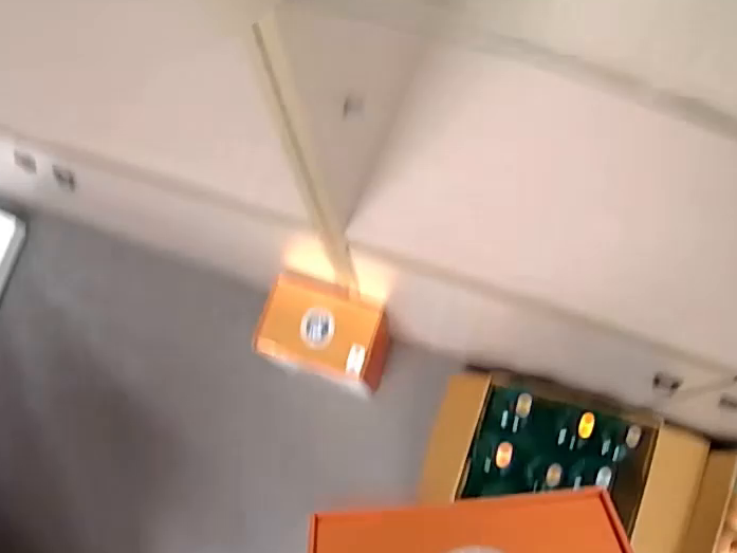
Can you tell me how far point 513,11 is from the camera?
2.426 feet

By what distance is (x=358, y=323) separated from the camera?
99.0 cm

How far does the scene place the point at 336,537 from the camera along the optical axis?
33.4cm

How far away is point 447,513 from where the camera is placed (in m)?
0.342

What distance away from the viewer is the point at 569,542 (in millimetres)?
310

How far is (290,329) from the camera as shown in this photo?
984 mm

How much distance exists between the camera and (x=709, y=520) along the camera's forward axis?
1006mm

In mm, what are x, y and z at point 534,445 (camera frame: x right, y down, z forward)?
(280, 288, 1056)

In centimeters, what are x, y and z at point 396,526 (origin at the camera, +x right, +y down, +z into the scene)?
(1.3, 13.6, 33.7)

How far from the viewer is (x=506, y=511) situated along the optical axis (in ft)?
1.103

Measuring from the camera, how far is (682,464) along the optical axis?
1032mm
